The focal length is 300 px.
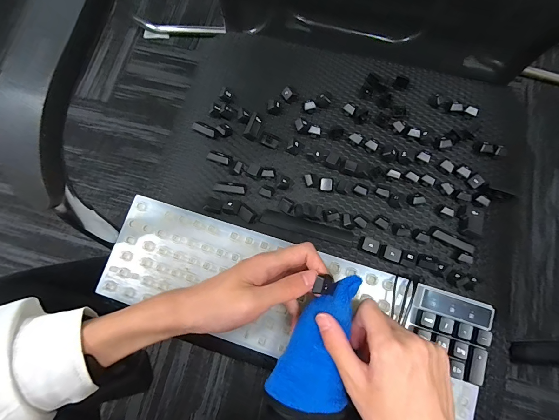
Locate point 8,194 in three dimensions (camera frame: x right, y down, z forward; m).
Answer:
(-0.814, -0.045, 0.892)

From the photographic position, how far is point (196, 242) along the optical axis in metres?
0.351

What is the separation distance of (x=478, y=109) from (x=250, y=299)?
15.54 inches

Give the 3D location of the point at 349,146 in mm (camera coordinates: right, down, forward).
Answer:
(94, -85, 399)

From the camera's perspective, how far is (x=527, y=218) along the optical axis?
2.770 feet

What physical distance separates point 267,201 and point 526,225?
85.2 centimetres

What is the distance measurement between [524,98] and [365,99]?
0.810m

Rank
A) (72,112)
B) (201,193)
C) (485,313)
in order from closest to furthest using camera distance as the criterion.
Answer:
(485,313) < (201,193) < (72,112)

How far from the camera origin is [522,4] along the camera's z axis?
0.782m

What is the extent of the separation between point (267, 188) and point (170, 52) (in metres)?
0.814

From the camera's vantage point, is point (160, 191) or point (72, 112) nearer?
point (160, 191)

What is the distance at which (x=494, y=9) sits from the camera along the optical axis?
0.827 metres

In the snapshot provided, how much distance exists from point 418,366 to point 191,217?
0.907 ft

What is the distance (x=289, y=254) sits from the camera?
0.874 ft

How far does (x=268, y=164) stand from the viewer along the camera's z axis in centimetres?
39.3

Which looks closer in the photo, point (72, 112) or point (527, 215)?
point (527, 215)

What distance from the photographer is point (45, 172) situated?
0.241 metres

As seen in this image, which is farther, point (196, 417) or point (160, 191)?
point (196, 417)

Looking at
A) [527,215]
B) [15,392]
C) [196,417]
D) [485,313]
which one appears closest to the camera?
[15,392]

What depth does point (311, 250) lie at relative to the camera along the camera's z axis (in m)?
0.274

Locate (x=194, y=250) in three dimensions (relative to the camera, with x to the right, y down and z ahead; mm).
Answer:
(-100, 47, 348)

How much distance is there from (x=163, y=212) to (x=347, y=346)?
10.11 inches

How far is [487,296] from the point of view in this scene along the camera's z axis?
86.1 cm
